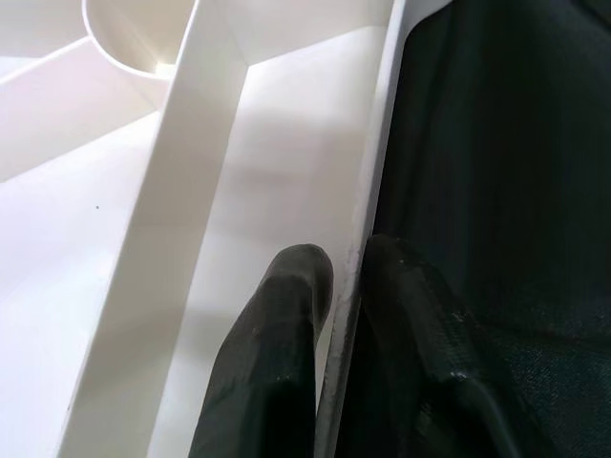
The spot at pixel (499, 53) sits 12.1 cm from the camera.
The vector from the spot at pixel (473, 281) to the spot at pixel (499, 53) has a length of 7.3 cm.
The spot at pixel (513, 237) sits 10.4 cm from the camera.
